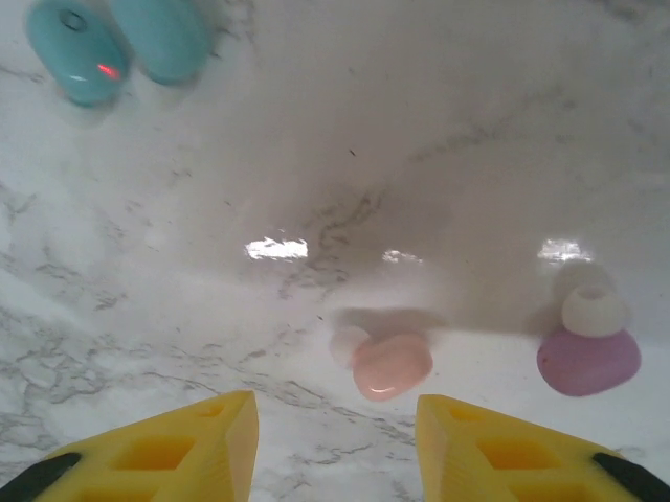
(1) When passing the purple earbud at pixel <588, 354> over to the loose pink earbud at pixel <391, 366>, does the object travel rightward in the photo?
Solution: no
(2) To centre the purple earbud at pixel <588, 354> in the next shot, should the wrist yaw left or right?
Solution: right
